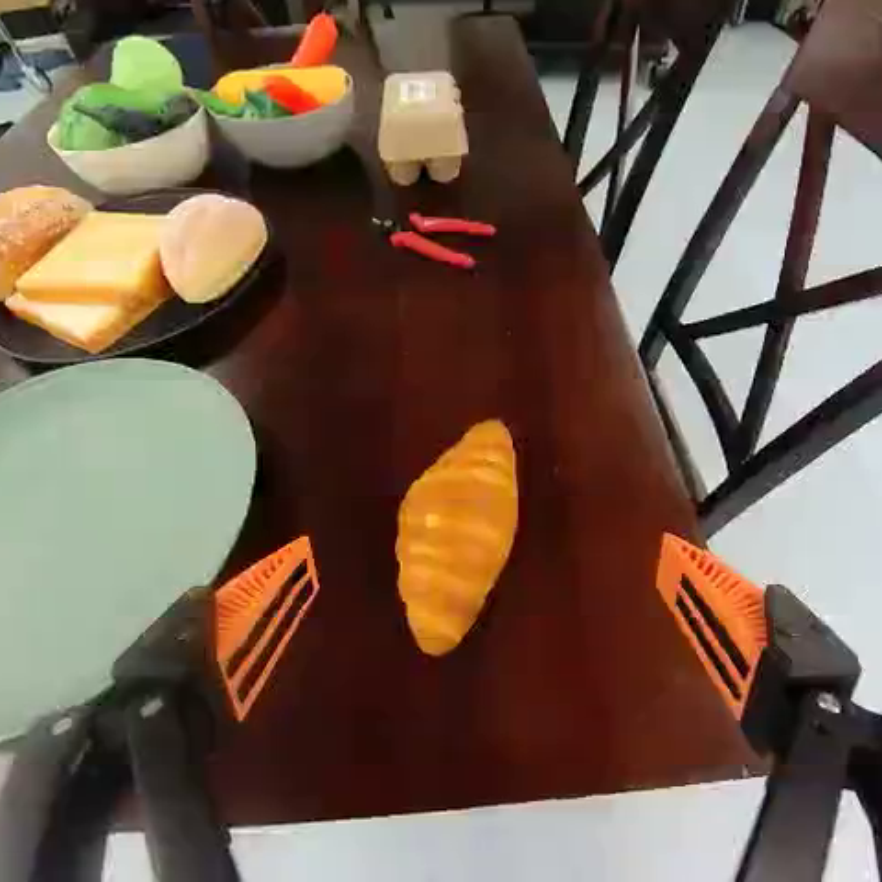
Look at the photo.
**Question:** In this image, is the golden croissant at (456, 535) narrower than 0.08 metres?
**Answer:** yep

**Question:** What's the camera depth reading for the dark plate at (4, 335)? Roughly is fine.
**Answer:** roughly 0.35 metres

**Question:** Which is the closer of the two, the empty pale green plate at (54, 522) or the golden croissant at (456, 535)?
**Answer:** the golden croissant

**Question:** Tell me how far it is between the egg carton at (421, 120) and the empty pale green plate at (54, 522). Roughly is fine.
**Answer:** roughly 0.47 metres

